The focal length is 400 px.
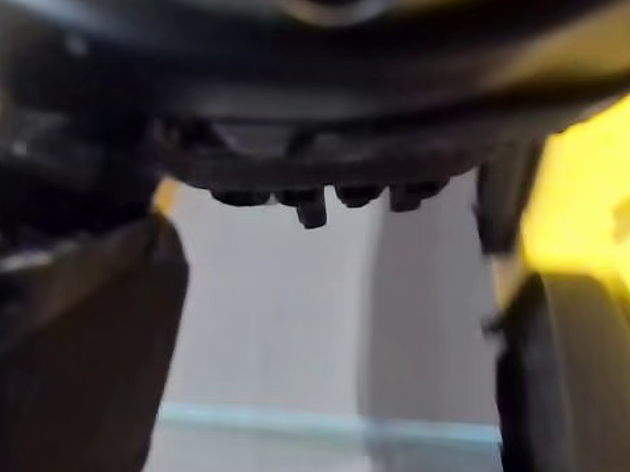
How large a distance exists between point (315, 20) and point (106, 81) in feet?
0.086

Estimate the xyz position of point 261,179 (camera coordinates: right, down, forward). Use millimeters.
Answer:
(-10, -10, 72)

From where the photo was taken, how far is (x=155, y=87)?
0.165 feet

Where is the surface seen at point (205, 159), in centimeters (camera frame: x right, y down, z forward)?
(-1.7, -1.2, 6.3)

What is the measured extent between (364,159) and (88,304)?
46 mm

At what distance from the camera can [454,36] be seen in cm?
4.8

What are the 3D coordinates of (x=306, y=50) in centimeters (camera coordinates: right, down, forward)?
(-0.1, -2.1, 4.9)

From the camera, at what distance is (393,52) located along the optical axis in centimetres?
4.9

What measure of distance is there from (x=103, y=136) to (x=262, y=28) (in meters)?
0.027

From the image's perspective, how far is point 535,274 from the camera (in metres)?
0.220

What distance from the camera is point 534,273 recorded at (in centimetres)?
22.3

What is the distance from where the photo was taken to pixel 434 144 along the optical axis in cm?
6.3

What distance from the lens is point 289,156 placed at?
6.3 centimetres

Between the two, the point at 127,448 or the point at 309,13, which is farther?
the point at 127,448

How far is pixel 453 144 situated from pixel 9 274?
60 mm

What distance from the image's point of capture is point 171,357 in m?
0.075

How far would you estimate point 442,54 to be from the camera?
49 mm

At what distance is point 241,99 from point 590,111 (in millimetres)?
49

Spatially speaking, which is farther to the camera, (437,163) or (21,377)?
(437,163)

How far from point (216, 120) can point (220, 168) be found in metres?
0.013
